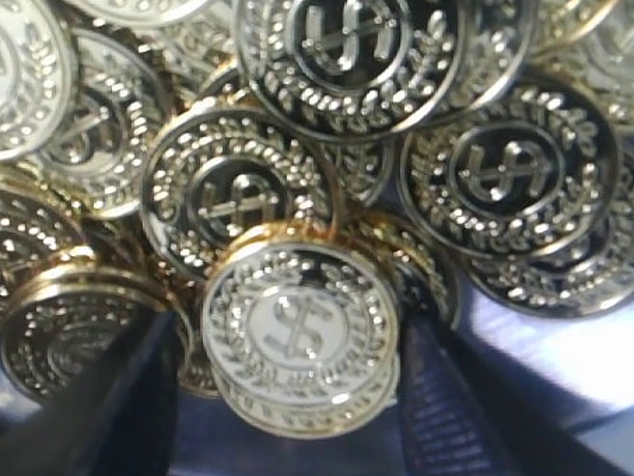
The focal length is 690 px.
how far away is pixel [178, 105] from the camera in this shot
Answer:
Pixel [178, 105] sits about 110 millimetres away.
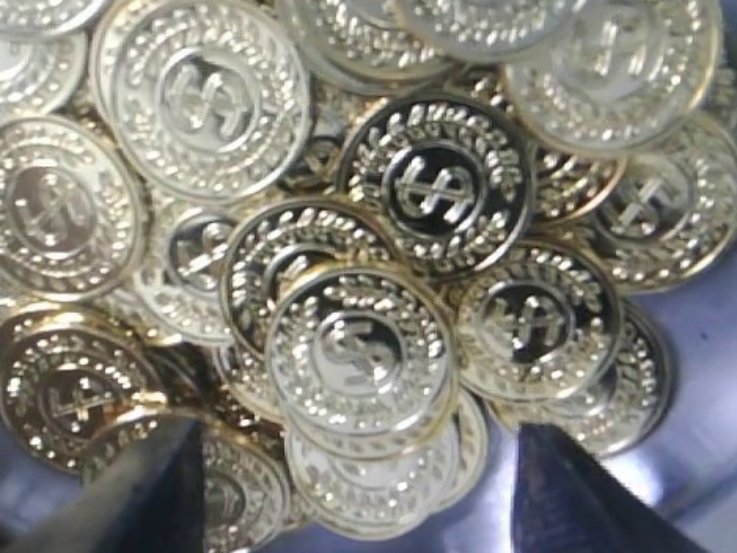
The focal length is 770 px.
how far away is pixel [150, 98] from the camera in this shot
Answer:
Pixel [150, 98] sits about 131 millimetres away.
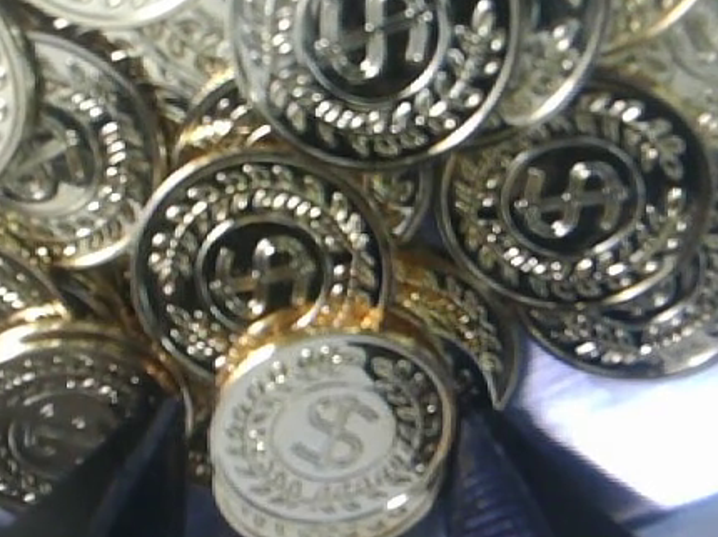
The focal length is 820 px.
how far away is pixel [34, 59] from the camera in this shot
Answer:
Pixel [34, 59] sits about 102 millimetres away.
